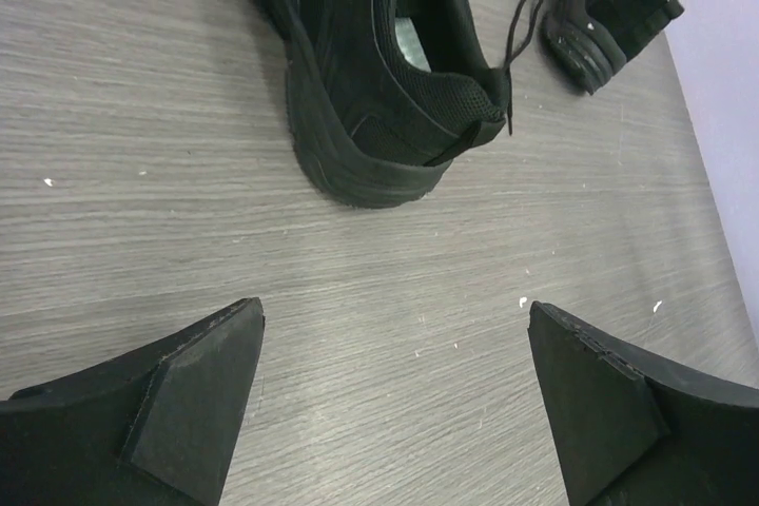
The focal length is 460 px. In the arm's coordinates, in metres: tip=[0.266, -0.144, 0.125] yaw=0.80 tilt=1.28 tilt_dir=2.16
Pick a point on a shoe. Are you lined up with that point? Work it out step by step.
Shoe: pixel (397, 97)
Going straight down, the gripper lands at: (269, 349)
Gap right in the picture ≈ 0.016 m
Gap up in the picture ≈ 0.105 m
Picture right, in the arm's axes = (cos(yaw), sin(yaw)) = (cos(0.80), sin(0.80)) = (0.697, 0.717)
Picture up, in the arm's axes = (-sin(yaw), cos(yaw)) = (-0.717, 0.697)
Move = gap right × picture right + gap up × picture up = 0.016 × (0.697, 0.717) + 0.105 × (-0.717, 0.697) = (-0.064, 0.085) m
New position = tip + move = (0.266, -0.144) + (-0.064, 0.085) = (0.202, -0.059) m
Distance to move = √((-0.064)² + 0.085²) = 0.106 m
Lined up (within 0.02 m)? 0.106 ≥ 0.02, so no
